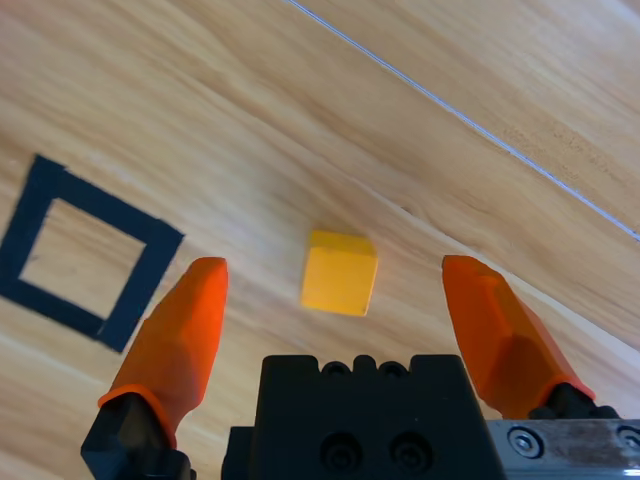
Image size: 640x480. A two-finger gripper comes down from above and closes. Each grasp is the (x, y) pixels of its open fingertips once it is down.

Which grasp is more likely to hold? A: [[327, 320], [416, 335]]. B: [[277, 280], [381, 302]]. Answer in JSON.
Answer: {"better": "B", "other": "misses"}

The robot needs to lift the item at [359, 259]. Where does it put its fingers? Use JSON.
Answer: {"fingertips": [[288, 256], [382, 274]]}

